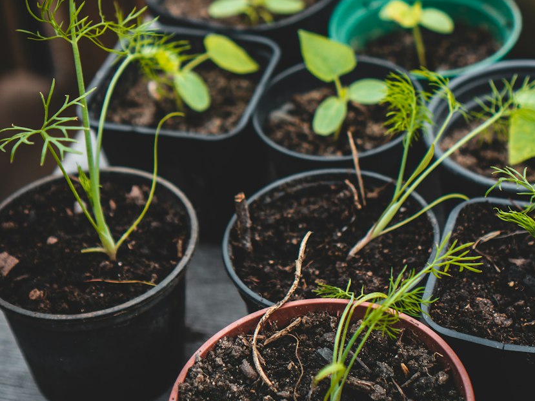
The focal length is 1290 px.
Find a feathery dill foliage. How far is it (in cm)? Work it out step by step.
Pixel: (384, 311)
Opposite edges: (315, 378), (469, 245)
Size in the image = √((469 - 315)² + (378 - 245)²) = 203 px
Physical size ≈ 7.7 cm
Distance = focal length × physical size / size in the image = 1290 × 7.7 / 203 = 48.9 cm
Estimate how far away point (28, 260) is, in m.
0.544
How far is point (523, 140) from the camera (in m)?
0.554
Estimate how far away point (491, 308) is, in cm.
50.9
